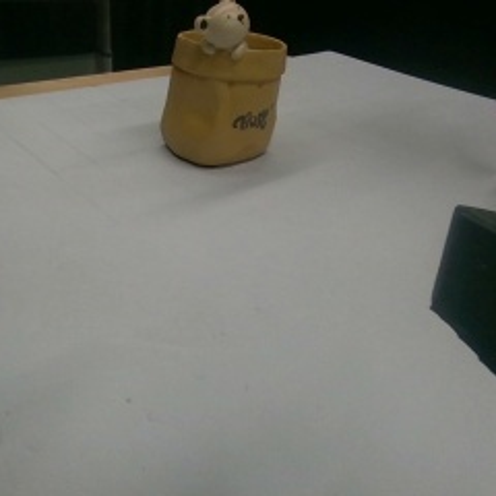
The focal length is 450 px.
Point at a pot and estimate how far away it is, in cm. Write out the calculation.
Pixel: (224, 98)
Edge pixels: (170, 74), (278, 94)
Span in pixels = sqrt((278 - 170)^2 + (94 - 74)^2) = 110 px
Actual span: about 7.5 cm
Depth = focal length * actual span / span in pixels = 450 * 7.5 / 110 = 30.7 cm
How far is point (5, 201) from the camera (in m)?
0.257
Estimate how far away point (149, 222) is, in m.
0.253
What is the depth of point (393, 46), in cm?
79.7
